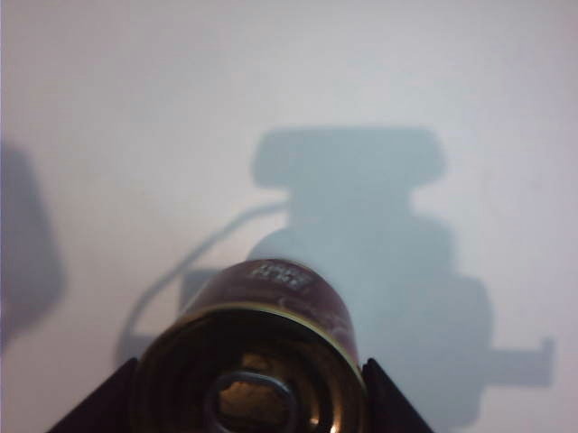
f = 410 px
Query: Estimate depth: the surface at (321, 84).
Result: 190 millimeters
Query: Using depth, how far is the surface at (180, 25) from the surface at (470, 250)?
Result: 170 millimeters
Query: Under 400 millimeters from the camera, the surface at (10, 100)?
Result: yes
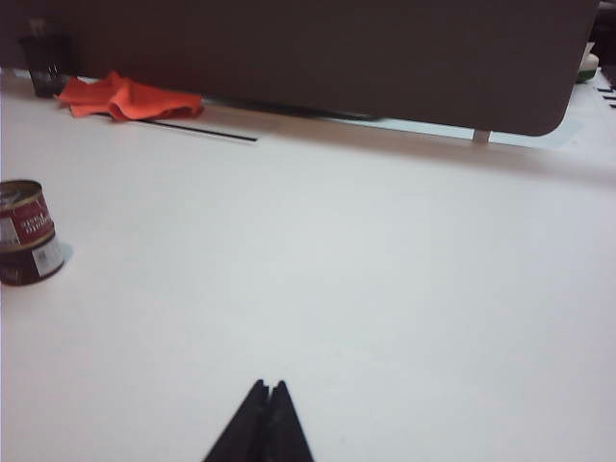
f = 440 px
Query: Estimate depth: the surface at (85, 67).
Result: 867 millimeters
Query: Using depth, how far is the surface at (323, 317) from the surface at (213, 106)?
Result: 589 millimeters
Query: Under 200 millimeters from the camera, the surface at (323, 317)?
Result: no
